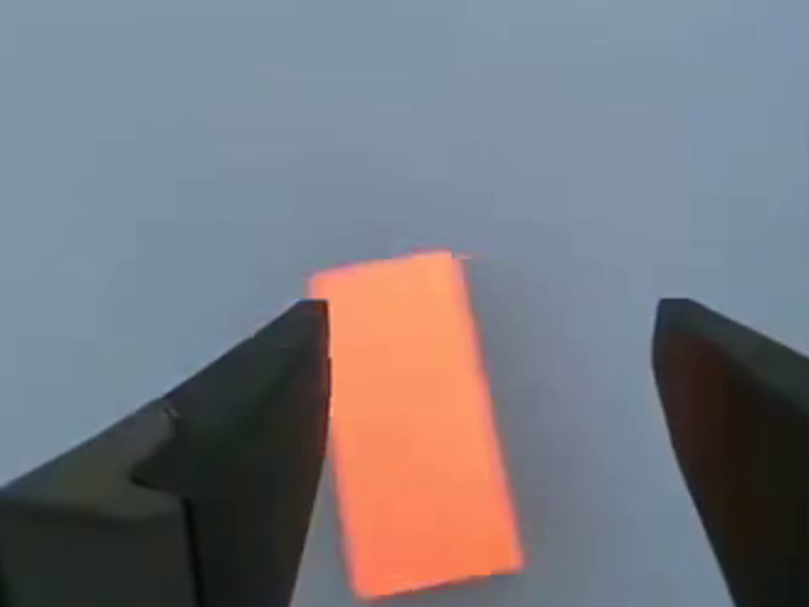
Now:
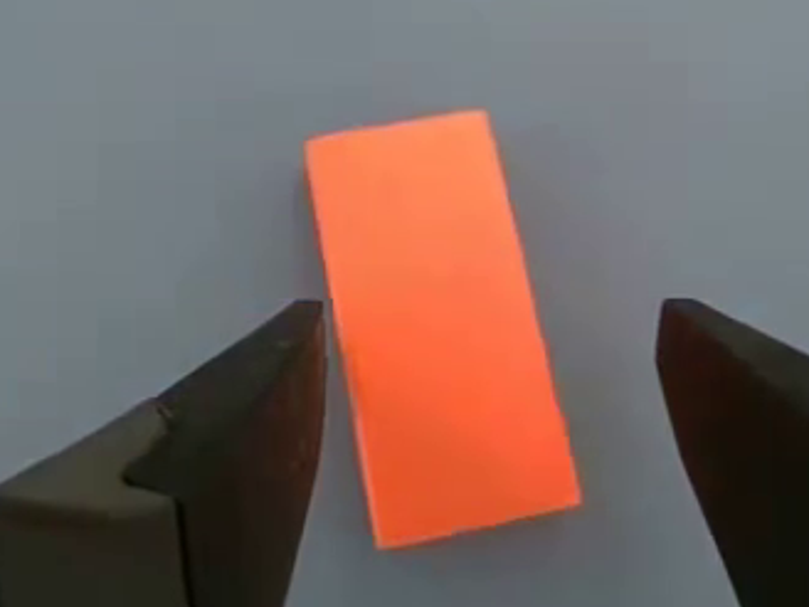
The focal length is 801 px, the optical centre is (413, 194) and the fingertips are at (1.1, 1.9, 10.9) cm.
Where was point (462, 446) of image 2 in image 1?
[419, 517]
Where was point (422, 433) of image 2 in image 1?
[388, 505]
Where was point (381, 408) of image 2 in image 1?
[361, 491]
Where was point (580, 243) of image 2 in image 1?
[536, 362]
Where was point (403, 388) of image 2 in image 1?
[380, 476]
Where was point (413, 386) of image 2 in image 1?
[384, 470]
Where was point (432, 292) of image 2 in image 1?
[404, 399]
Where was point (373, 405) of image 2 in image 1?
[355, 489]
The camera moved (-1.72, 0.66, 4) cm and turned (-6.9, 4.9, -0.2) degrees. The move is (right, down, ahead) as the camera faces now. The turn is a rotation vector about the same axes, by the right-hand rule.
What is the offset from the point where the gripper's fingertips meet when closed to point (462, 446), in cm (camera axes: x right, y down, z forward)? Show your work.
Match in image 1: (419, 517)
Lens distortion: small
With the camera's turn undone = (419, 517) rotated by (6.9, -4.9, 0.2) degrees = (350, 410)
Shift in x = 350 - 462 = -112 px
Pixels from centre = 350 - 413 = -63 px
Depth = (focal length * move right - pixels from centre * move ahead) / shift = (801 * (-1.72) - (-63) * 4) / (-112) = (-1377.72 - (-252)) / (-112) = -1125.72 / (-112) = 10.1 cm
Right of the camera = (x - centre x) * depth / focal length = (462 - 413) * 10.1 / 801 = 0.6 cm
Down from the camera = (y - centre y) * depth / focal length = (446 - 194) * 10.1 / 801 = 3.2 cm
Offset = (right, down, depth) - fingertips = (0.6, 3.2, 10.1) - (1.1, 1.9, 10.9) = (-0.5, 1.3, -0.8) cm
If I closed now, would that point be between the fingertips? yes
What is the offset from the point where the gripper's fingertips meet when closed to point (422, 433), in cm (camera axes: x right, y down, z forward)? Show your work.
Match in image 1: (388, 505)
Lens distortion: small
With the camera's turn undone = (388, 505) rotated by (6.9, -4.9, 0.2) degrees = (320, 400)
Shift in x = 320 - 422 = -102 px
Pixels from centre = 320 - 413 = -93 px
Depth = (focal length * move right - pixels from centre * move ahead) / shift = (801 * (-1.72) - (-93) * 4) / (-102) = (-1377.72 - (-372)) / (-102) = -1005.72 / (-102) = 9.9 cm
Right of the camera = (x - centre x) * depth / focal length = (422 - 413) * 9.9 / 801 = 0.1 cm
Down from the camera = (y - centre y) * depth / focal length = (433 - 194) * 9.9 / 801 = 3.0 cm
Offset = (right, down, depth) - fingertips = (0.1, 3.0, 9.9) - (1.1, 1.9, 10.9) = (-1.0, 1.1, -1.0) cm
If I closed now, would that point be between the fingertips? yes
